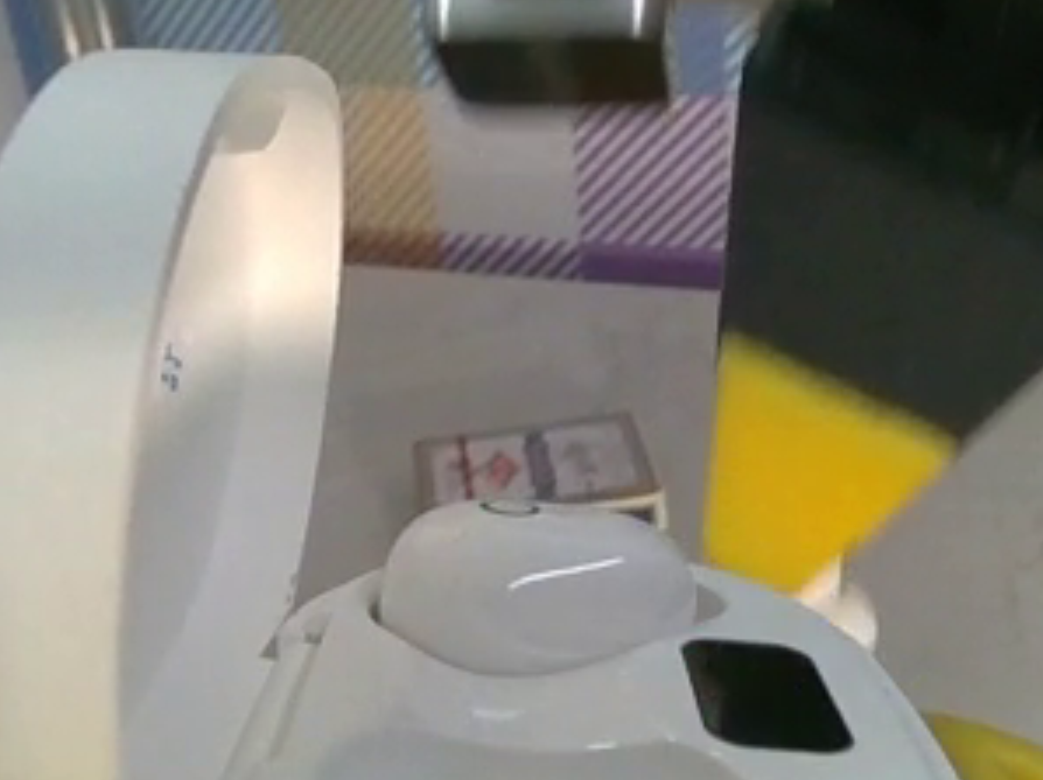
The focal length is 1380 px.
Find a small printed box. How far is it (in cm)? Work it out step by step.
Pixel: (586, 463)
Endpoints: (417, 450), (651, 471)
Size in pixels = sqrt((651 - 417)^2 + (471 - 450)^2) = 235 px
Real size ≈ 9.2 cm
Distance from the camera = focal length * real size / size in pixels = 1380 * 9.2 / 235 = 54.0 cm
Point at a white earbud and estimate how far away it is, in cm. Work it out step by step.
Pixel: (491, 585)
Endpoints: (383, 587), (694, 587)
Size in pixels = 694 - 383 = 311 px
Real size ≈ 1.9 cm
Distance from the camera = focal length * real size / size in pixels = 1380 * 1.9 / 311 = 8.4 cm
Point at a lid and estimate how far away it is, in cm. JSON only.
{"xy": [134, 344], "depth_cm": 5.2}
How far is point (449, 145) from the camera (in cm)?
79.0
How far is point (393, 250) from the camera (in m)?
0.834
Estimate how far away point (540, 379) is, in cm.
61.9
